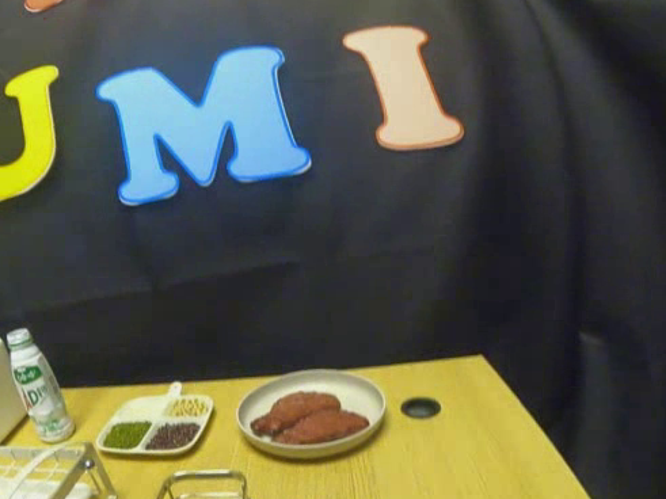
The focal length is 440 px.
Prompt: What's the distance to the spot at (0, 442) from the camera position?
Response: Roughly 47.4 cm

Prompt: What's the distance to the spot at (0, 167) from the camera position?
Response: Roughly 69.6 cm

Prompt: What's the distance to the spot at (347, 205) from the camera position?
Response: Roughly 78.3 cm

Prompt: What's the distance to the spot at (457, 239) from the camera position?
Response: Roughly 79.6 cm

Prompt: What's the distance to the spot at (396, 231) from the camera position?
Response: Roughly 79.4 cm

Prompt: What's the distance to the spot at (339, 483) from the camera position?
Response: Roughly 41.6 cm

